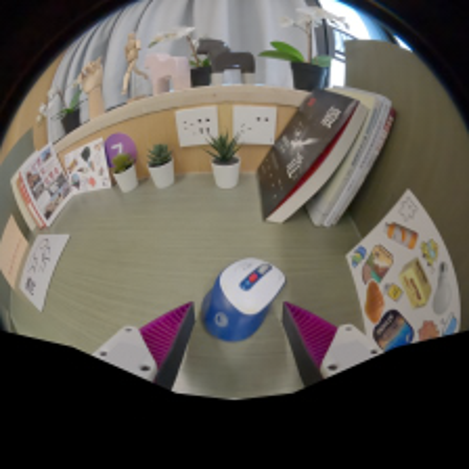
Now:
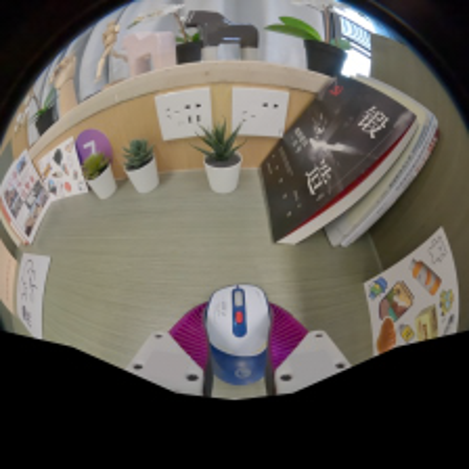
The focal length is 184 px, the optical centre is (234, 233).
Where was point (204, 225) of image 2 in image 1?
[209, 209]
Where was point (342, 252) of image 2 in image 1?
[325, 231]
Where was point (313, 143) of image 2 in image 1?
[293, 143]
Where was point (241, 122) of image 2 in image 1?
[240, 132]
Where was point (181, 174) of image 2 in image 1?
[193, 176]
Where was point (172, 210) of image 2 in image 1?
[184, 199]
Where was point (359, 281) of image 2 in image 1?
[341, 253]
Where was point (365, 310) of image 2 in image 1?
[349, 278]
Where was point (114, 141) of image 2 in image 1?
[139, 145]
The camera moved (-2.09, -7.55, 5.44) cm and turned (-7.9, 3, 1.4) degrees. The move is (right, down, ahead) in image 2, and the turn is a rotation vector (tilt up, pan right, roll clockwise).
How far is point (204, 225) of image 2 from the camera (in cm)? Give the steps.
Match in image 1: (209, 209)
Lens distortion: small
Corrected for the turn = (209, 209) rotated by (7.9, -3, -1.4) degrees = (197, 183)
Disparity in y = 183 − 225 = -42 px
Pixels from centre = 183 − 233 = -50 px
Depth = (focal length × move down − pixels from centre × move ahead) ÷ disparity = (184 × (-7.55) − (-50) × 5.44) ÷ (-42) = (-1389.2 − (-272)) ÷ (-42) = -1117.2 ÷ (-42) = 26.6 cm
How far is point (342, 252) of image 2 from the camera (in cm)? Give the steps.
Match in image 1: (325, 231)
Lens distortion: too large to triangulate
Depth ≈ 23.5 cm
